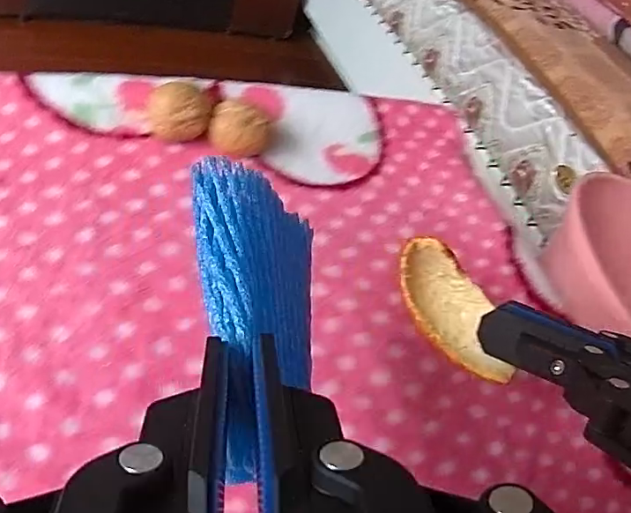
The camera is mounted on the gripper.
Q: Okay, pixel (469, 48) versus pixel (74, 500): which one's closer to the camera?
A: pixel (74, 500)
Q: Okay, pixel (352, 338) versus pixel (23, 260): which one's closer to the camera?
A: pixel (23, 260)
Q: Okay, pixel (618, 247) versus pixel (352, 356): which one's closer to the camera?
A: pixel (352, 356)
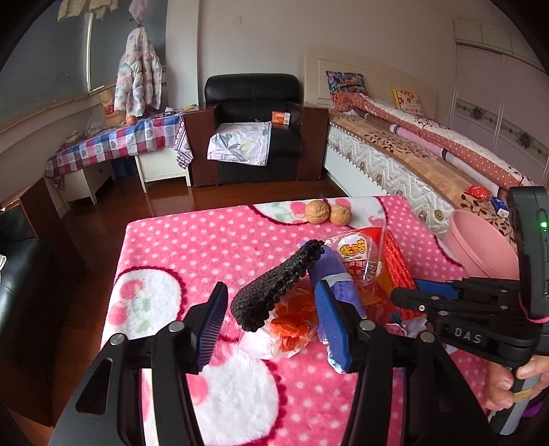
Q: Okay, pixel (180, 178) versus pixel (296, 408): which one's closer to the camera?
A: pixel (296, 408)
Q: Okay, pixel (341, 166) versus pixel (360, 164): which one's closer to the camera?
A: pixel (360, 164)
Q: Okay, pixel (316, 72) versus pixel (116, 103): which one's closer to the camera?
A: pixel (116, 103)
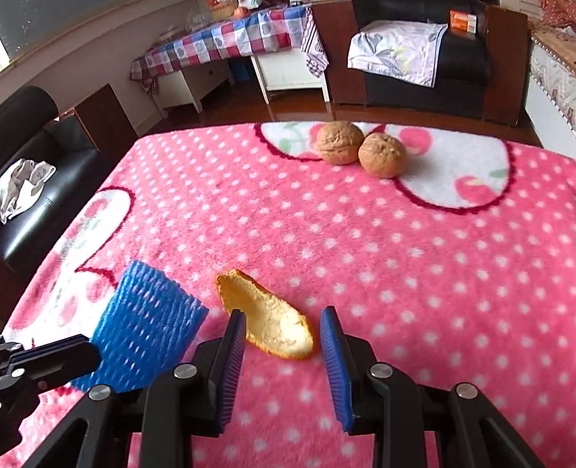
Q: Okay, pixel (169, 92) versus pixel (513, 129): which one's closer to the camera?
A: pixel (513, 129)
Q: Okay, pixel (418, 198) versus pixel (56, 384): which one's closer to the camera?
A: pixel (56, 384)
